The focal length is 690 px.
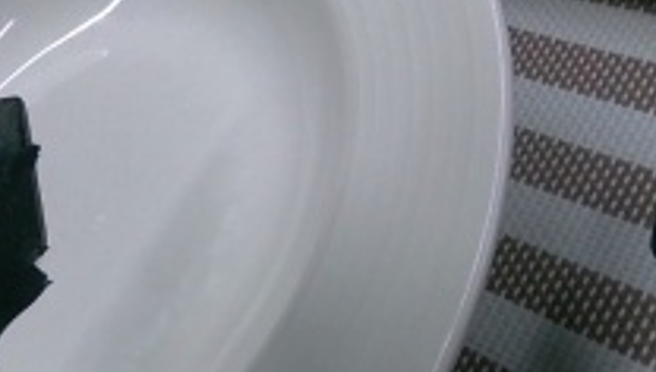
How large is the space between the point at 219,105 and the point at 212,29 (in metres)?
0.02

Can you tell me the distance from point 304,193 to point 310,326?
0.04m

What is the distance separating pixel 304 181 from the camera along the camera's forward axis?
0.477 ft

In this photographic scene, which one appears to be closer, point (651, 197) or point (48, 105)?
point (651, 197)

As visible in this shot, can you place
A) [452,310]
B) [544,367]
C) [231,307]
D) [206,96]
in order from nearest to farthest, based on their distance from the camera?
[452,310] < [544,367] < [231,307] < [206,96]

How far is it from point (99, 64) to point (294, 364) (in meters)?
0.12

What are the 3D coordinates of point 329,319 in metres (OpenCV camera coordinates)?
(0.000, 0.020, 0.105)

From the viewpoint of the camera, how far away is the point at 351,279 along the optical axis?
0.11 metres

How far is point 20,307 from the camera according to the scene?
8.9 cm

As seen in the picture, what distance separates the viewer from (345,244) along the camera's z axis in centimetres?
11.2

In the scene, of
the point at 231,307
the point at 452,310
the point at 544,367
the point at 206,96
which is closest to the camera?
the point at 452,310

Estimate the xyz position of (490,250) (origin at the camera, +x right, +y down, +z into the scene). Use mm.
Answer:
(22, 9, 96)

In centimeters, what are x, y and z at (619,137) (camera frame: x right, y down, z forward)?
(5.5, -0.9, 13.2)

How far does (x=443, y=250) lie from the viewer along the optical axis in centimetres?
9.9

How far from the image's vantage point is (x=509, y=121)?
103mm

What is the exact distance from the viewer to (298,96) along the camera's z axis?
151 millimetres

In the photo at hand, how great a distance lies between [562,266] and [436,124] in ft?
0.12

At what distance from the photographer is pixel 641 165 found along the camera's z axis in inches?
5.07

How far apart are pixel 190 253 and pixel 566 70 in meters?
0.09

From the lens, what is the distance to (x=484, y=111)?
0.346 feet

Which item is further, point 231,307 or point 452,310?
point 231,307

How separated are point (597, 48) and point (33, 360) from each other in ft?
0.45
